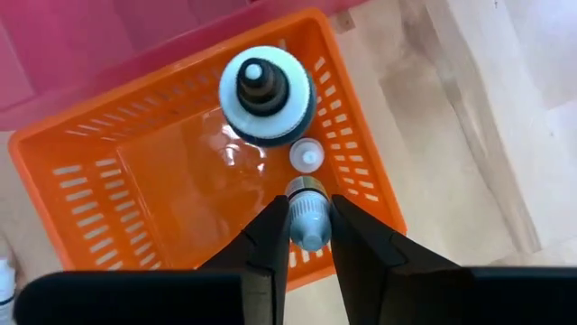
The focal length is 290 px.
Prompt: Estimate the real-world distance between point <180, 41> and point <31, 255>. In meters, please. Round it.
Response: 0.17m.

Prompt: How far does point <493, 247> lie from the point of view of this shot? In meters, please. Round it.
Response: 0.19m.

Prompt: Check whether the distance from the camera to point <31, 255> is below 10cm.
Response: No.

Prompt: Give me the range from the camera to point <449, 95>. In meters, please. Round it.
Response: 0.18m.

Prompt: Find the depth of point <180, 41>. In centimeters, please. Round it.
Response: 18cm.

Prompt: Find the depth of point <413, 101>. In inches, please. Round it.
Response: 7in.

